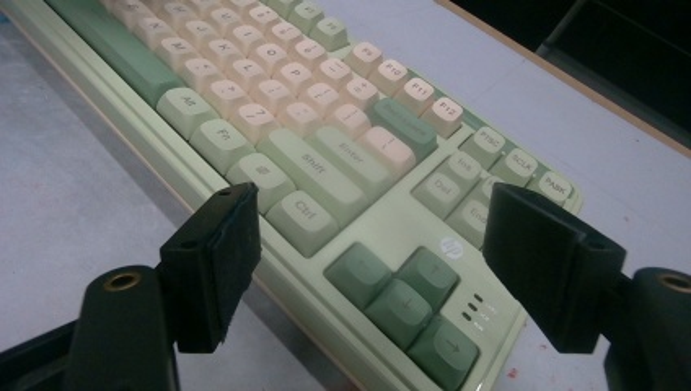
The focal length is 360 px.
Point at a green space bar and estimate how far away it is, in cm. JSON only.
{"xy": [121, 49], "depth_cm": 15.7}
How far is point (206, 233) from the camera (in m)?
0.07
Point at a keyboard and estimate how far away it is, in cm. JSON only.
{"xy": [238, 87], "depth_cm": 16.3}
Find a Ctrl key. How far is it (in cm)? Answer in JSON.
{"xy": [299, 217], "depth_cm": 12.8}
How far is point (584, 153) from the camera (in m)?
0.28
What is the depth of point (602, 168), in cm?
27.7
